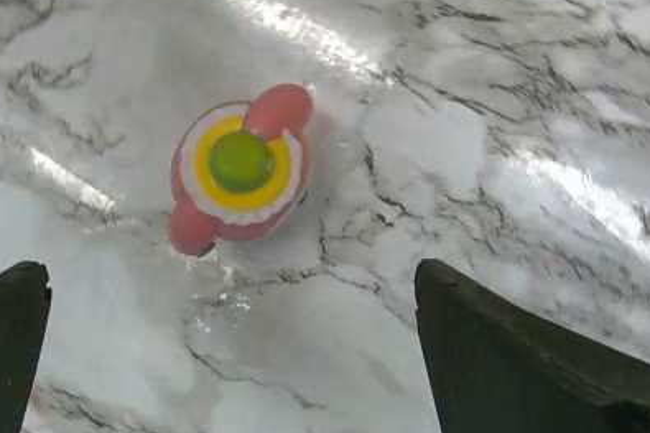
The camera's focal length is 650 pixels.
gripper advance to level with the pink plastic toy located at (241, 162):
36 mm.
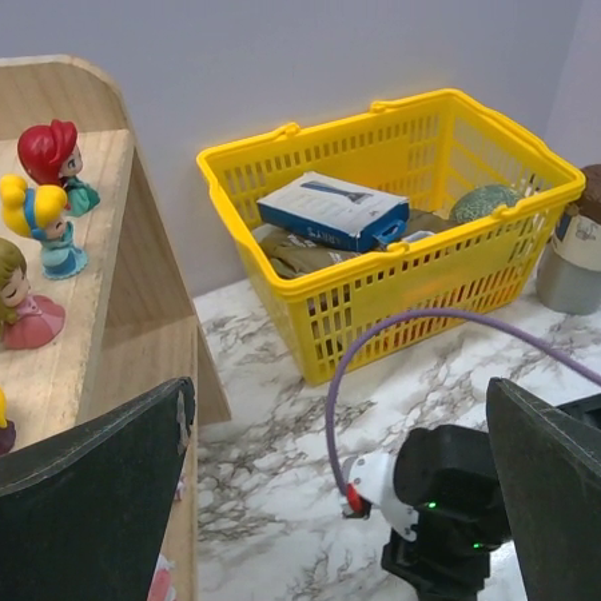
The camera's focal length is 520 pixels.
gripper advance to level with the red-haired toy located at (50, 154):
187 mm.
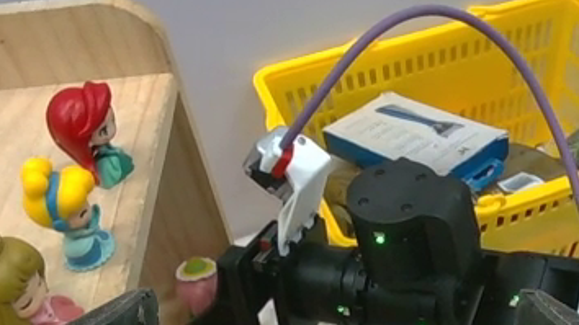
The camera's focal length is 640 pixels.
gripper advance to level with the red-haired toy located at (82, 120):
165 mm.
